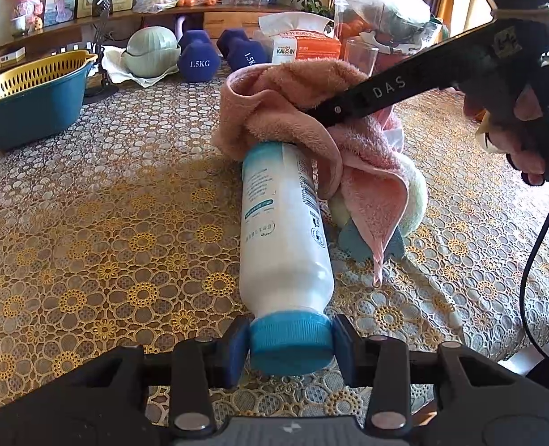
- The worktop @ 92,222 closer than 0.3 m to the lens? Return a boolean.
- True
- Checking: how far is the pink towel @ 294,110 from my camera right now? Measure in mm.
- 219 mm
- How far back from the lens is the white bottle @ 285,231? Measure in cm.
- 16 cm
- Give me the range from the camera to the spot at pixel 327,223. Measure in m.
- 0.25 m
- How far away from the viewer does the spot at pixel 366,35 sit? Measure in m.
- 0.56 m
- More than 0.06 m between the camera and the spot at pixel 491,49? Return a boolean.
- True
